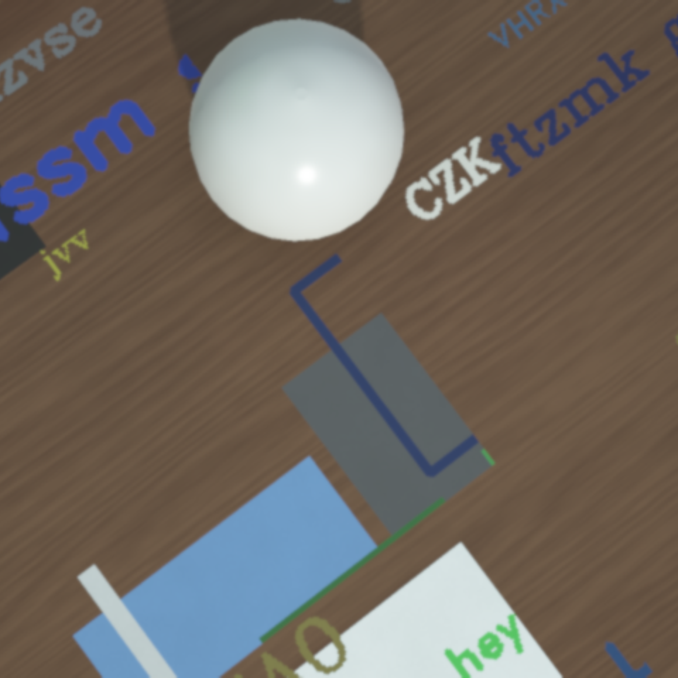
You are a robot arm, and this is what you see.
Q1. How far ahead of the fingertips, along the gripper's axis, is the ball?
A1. 7.7 centimetres

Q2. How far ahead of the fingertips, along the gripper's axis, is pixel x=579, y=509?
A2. 7.5 centimetres

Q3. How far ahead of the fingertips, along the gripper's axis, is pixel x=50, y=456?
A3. 7.5 centimetres

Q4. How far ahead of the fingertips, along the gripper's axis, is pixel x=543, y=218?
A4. 11.2 centimetres

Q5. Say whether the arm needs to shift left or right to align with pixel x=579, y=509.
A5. right

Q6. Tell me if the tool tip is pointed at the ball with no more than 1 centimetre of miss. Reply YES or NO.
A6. NO

